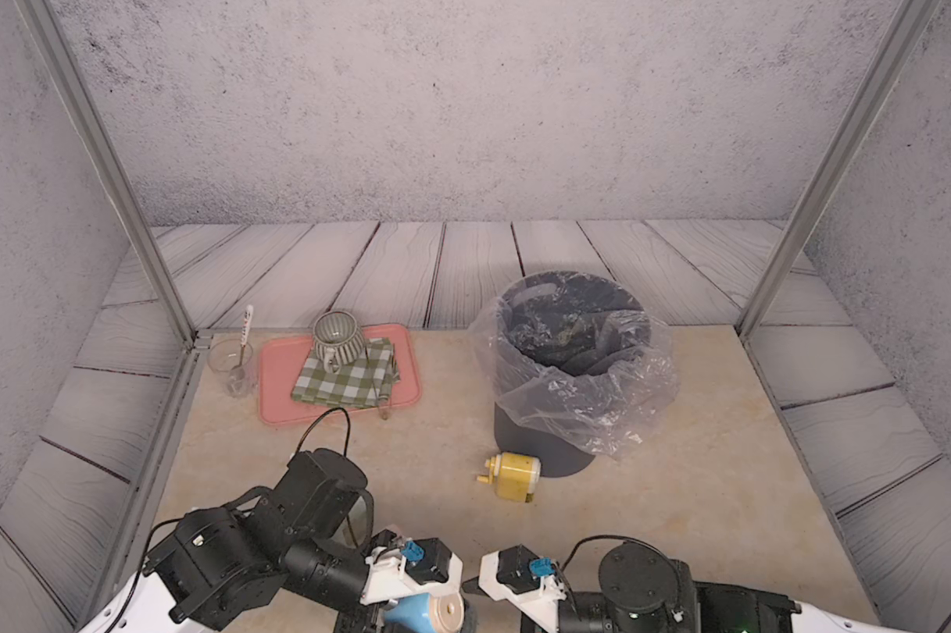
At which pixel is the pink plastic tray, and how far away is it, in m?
(282, 357), 1.188 m
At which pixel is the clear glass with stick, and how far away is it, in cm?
(234, 357), 112.6 cm
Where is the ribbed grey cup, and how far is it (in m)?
(339, 343), 1.112 m
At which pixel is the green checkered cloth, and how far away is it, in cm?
(370, 380), 113.2 cm
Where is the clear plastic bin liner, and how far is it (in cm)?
(574, 350), 99.1 cm
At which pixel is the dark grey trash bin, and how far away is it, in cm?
(570, 346), 97.4 cm
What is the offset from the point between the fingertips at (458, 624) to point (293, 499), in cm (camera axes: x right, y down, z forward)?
-14.1, -14.9, -10.7
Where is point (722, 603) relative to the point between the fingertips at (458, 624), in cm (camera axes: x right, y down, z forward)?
22.3, -5.6, -9.0
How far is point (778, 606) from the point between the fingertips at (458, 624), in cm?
28.9
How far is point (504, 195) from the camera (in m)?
1.05
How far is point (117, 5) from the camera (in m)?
0.81
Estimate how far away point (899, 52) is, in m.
0.83
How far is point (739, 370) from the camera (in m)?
1.19
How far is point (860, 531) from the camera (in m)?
0.95
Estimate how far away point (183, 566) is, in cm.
44.7
